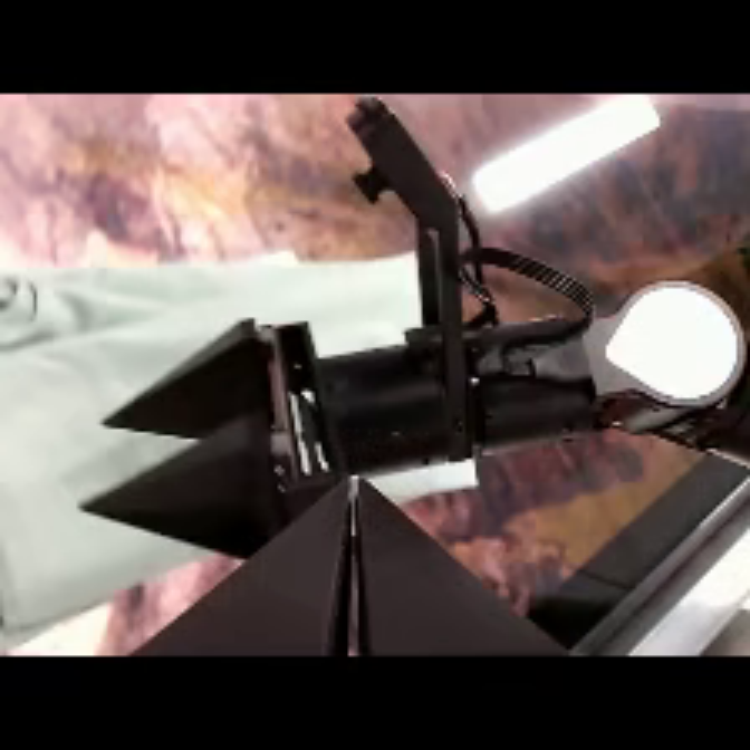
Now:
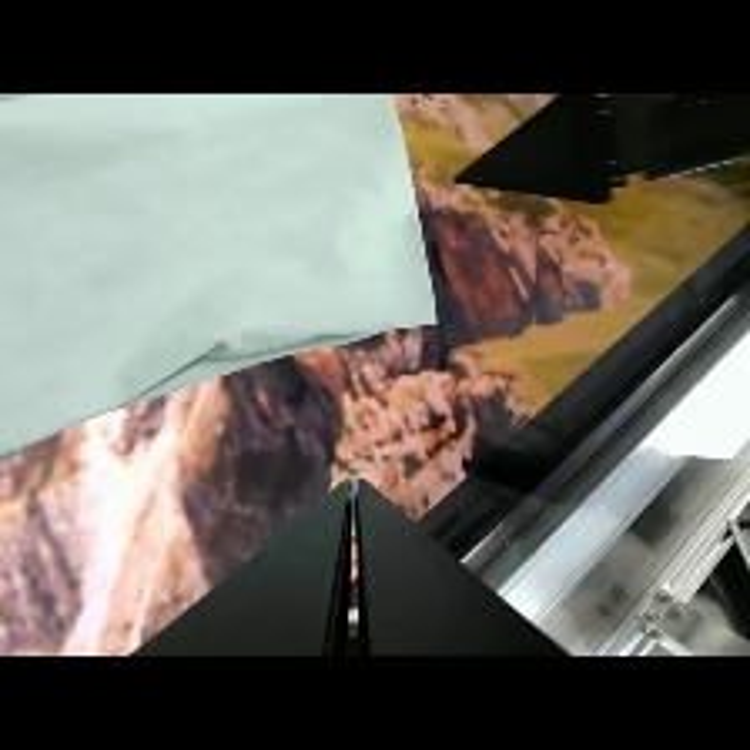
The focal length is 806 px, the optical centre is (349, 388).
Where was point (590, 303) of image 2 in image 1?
[634, 468]
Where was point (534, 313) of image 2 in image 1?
[579, 481]
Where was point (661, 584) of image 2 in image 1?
out of view
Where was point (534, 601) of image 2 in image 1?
out of view
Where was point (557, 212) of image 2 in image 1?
hidden
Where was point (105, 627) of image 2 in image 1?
out of view
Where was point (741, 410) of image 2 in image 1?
out of view
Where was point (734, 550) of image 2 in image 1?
out of view
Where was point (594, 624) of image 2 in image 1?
out of view
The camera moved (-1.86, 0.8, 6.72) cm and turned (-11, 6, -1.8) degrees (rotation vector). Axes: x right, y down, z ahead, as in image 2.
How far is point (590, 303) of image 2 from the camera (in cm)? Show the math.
Match in image 1: (634, 468)
Lens distortion: small
With the camera's turn undone = (634, 468) rotated by (11, -6, 1.8) degrees = (541, 320)
Disparity in x = 541 - 590 = -49 px
Pixels from centre = 541 - 349 = 192 px
Depth = (focal length · move right - pixels from centre · move ahead) / disparity = (806 · (-1.86) - 192 · 6.72) / (-49) = (-1499.16 - 1290.24) / (-49) = -2789.4 / (-49) = 56.9 cm
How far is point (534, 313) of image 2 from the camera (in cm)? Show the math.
Match in image 1: (579, 481)
Lens distortion: small
With the camera's turn undone = (579, 481) rotated by (11, -6, 1.8) degrees = (489, 331)
Disparity in x = 489 - 534 = -45 px
Pixels from centre = 489 - 349 = 140 px
Depth = (focal length · move right - pixels from centre · move ahead) / disparity = (806 · (-1.86) - 140 · 6.72) / (-45) = (-1499.16 - 940.8) / (-45) = -2439.96 / (-45) = 54.2 cm
